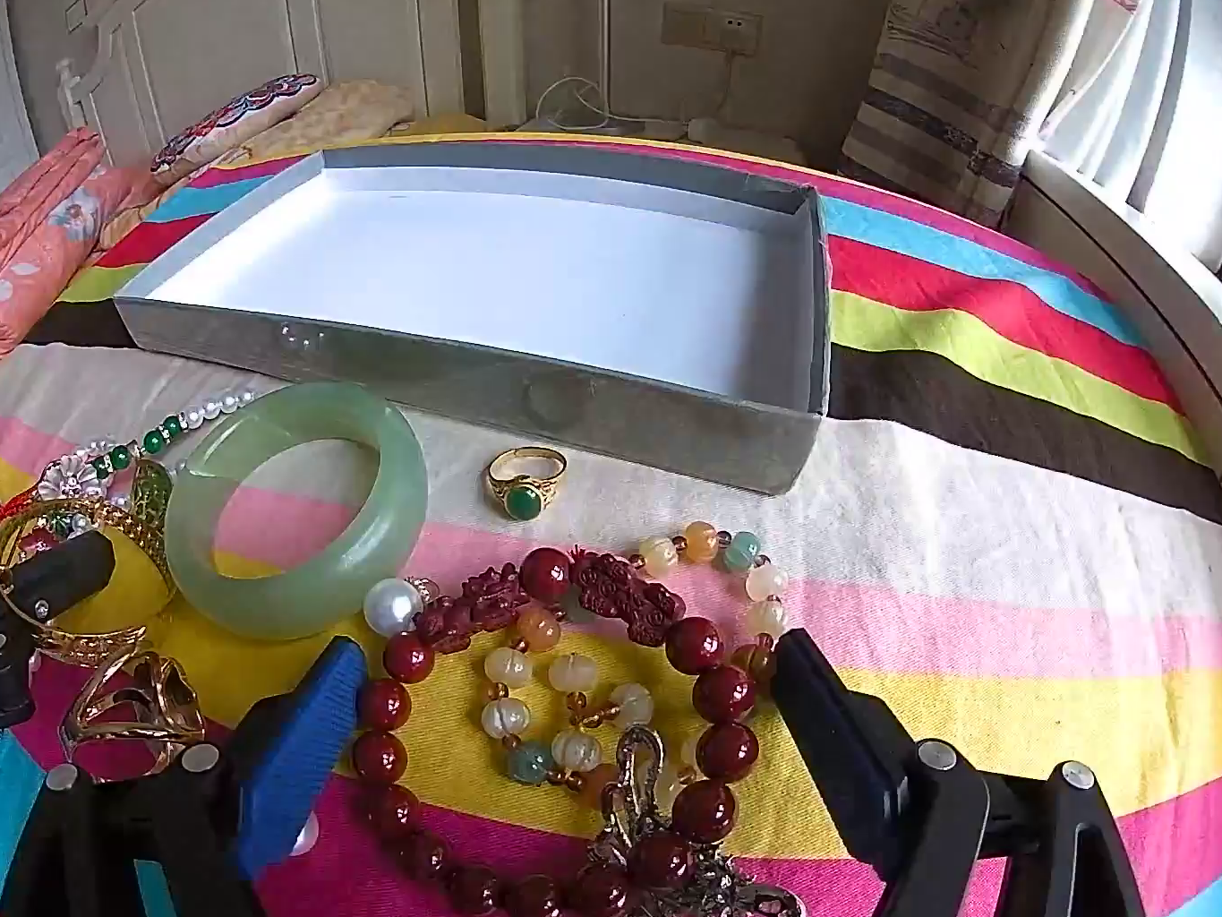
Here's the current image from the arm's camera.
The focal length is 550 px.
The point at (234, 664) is 0.000m above the bed.
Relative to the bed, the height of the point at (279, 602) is 0.016m.
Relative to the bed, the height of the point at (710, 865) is 0.017m.
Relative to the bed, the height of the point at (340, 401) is 0.018m.
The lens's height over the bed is 0.119m.
